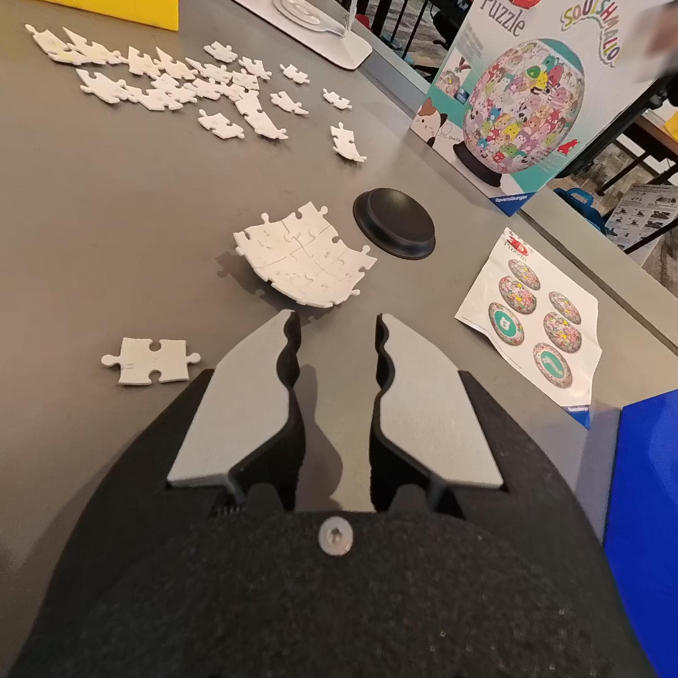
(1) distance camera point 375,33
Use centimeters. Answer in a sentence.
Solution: Point 375,33 has a depth from the camera of 219.1 centimeters.
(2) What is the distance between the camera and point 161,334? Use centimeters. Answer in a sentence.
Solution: The camera is separated from point 161,334 by 15.7 centimeters.
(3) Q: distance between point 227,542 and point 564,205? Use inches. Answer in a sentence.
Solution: Point 227,542 and point 564,205 are 25.6 inches apart.
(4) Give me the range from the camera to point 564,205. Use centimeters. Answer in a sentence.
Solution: Measured from the camera, point 564,205 is 48.5 centimeters away.
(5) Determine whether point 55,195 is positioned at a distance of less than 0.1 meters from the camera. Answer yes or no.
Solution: No.
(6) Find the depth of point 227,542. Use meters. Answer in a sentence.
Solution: The depth of point 227,542 is 0.048 meters.
